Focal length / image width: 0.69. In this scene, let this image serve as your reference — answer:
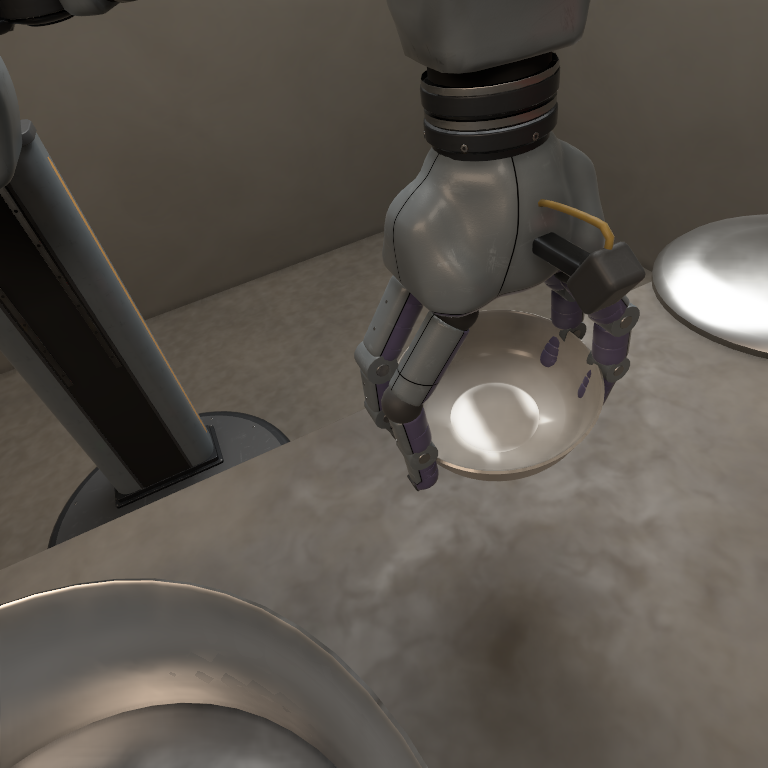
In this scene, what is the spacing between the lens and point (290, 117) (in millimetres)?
2140

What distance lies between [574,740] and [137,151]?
2.22 metres

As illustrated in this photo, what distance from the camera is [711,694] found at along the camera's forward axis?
0.36m

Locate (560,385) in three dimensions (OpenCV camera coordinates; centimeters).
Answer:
(12.7, 0.1, 38.8)

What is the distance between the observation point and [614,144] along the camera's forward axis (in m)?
1.93

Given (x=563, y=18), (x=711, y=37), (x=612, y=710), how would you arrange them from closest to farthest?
(x=563, y=18) < (x=612, y=710) < (x=711, y=37)

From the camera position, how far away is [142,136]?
6.462 ft

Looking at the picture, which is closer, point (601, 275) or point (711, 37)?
point (601, 275)

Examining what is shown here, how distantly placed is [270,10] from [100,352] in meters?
1.54

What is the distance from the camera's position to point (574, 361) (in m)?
0.38

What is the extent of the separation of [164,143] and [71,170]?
339 mm

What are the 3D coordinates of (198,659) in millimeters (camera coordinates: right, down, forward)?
(-124, 185, 362)

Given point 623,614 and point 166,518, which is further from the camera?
point 166,518

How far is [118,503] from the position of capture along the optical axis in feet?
4.12

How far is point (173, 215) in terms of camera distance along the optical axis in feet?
7.12

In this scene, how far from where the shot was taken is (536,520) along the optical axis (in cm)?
47.3

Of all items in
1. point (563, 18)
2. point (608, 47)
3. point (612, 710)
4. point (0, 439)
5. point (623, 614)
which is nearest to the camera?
point (563, 18)

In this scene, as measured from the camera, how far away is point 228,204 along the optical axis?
2.23 meters

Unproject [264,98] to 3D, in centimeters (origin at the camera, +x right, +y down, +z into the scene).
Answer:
(-45.7, -109.2, 206.3)

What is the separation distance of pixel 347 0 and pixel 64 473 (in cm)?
194.3

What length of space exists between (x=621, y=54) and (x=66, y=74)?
1819 millimetres

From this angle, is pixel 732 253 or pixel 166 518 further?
pixel 732 253

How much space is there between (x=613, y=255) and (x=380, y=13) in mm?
2303
